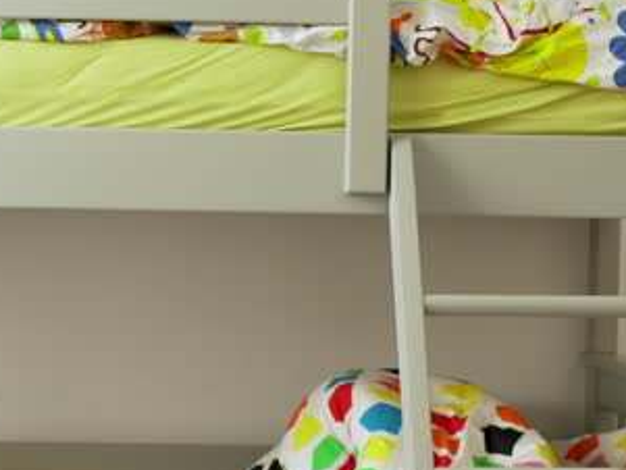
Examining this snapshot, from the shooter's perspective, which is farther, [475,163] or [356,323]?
[356,323]

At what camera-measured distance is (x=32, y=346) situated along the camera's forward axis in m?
3.09

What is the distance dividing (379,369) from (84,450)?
0.60m

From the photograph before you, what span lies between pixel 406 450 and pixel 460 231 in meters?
1.03

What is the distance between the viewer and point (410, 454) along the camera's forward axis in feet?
7.37

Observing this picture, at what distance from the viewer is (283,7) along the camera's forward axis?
2346 millimetres

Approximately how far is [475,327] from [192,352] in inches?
22.5

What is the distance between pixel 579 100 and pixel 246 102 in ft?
1.66

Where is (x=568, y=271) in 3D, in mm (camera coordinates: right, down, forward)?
(508, 73, 3284)

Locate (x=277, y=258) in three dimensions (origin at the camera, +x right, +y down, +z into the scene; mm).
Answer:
(-71, 48, 3174)

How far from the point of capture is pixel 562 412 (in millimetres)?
3284

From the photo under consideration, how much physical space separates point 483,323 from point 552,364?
163mm

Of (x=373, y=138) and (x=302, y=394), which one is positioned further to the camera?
(x=302, y=394)

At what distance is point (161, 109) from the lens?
7.73 ft

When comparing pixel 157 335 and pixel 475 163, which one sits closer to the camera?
pixel 475 163

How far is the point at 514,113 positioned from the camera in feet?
8.07

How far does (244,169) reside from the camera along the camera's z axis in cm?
236

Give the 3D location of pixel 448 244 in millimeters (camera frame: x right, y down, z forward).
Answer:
(266, 18, 3226)

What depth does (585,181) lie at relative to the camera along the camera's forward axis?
2.47 metres

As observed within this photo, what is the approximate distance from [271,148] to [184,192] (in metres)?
0.15

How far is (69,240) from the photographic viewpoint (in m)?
3.09
